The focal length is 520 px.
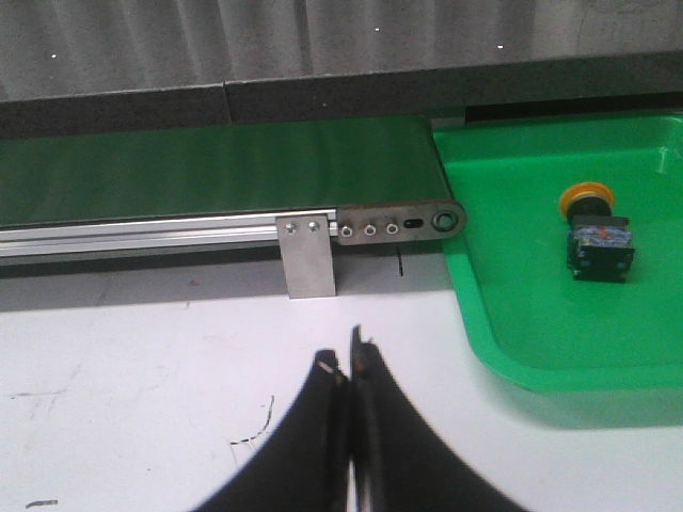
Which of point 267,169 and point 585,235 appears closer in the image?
point 585,235

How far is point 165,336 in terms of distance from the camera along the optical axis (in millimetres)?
348

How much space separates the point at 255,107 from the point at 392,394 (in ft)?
1.455

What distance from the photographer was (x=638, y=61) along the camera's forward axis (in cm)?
46.7

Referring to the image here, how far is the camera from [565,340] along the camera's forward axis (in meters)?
0.315

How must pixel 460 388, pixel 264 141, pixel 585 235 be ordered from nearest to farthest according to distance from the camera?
pixel 460 388 < pixel 585 235 < pixel 264 141

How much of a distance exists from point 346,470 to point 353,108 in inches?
17.28

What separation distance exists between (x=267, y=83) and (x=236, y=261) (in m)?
0.178

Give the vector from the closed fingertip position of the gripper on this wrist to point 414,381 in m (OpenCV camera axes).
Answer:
(0.041, 0.047, 0.185)

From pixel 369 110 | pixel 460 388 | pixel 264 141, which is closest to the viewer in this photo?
pixel 460 388

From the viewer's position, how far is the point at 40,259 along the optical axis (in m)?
0.356

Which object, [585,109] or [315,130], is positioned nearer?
[315,130]

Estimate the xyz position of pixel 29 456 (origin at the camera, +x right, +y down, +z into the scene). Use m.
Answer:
(-0.164, 0.113, 0.281)

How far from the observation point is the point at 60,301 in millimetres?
388

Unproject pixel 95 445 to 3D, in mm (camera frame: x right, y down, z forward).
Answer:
(-129, 108, 283)

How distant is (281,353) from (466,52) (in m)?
0.343

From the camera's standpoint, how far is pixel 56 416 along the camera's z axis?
30.1 centimetres

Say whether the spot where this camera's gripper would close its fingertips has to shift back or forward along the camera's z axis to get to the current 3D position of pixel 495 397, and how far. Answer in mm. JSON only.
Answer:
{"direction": "forward", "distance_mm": 171}

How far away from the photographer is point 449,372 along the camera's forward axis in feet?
0.996

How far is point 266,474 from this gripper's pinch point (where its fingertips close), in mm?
49

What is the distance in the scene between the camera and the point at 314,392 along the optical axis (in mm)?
91

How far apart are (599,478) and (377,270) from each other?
19.0 centimetres

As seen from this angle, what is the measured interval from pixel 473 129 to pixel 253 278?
0.863ft

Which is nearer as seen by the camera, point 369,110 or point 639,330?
point 639,330

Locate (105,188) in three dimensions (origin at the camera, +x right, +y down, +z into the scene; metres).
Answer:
(-0.165, -0.039, 0.375)

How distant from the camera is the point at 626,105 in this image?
0.501 metres

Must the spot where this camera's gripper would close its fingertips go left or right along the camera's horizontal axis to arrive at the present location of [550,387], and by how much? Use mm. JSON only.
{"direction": "right", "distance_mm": 98}
